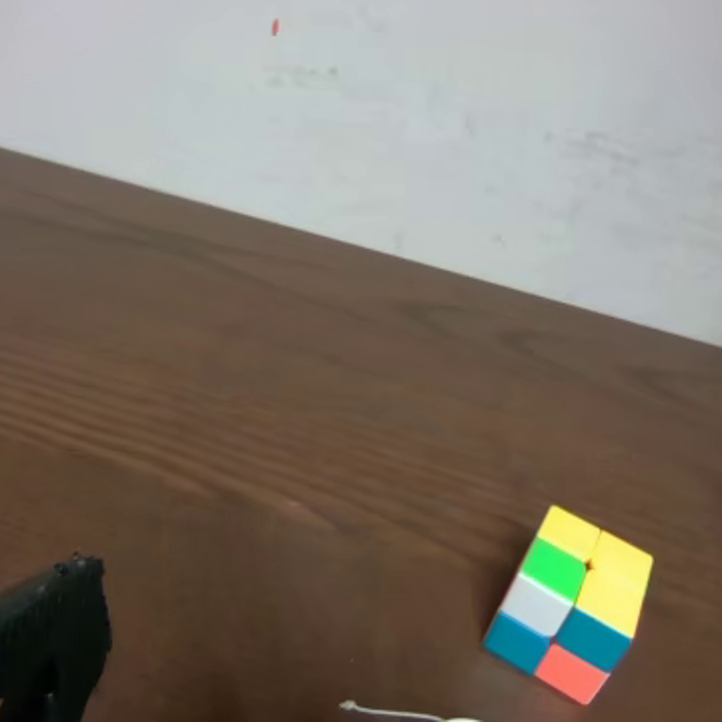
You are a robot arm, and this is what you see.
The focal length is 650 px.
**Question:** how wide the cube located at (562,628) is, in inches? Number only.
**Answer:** 1.9

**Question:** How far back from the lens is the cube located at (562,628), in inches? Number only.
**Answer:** 10.2

